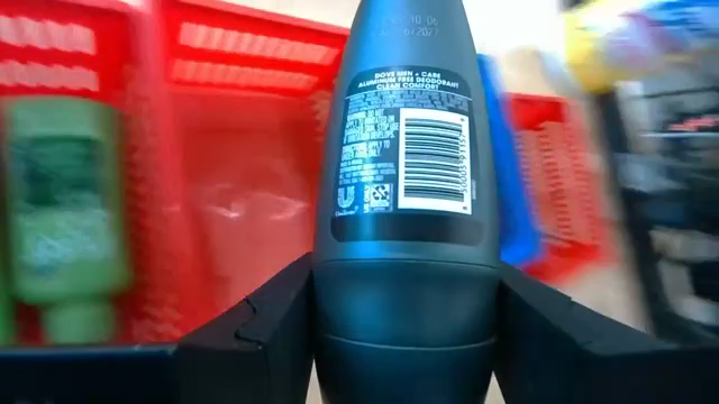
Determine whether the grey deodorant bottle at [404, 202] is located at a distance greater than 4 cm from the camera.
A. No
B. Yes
B. Yes
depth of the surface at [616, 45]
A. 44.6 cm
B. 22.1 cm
A. 44.6 cm
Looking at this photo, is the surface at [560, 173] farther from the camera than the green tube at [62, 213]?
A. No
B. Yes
B. Yes
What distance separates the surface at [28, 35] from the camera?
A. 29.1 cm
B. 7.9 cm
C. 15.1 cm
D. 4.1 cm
C. 15.1 cm
